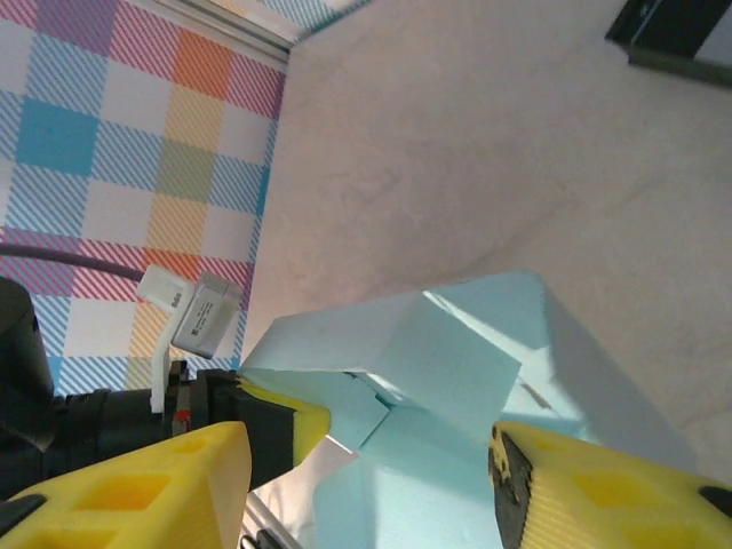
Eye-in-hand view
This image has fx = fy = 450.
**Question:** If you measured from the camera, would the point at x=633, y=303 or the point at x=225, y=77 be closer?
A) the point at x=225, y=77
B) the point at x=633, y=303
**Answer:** B) the point at x=633, y=303

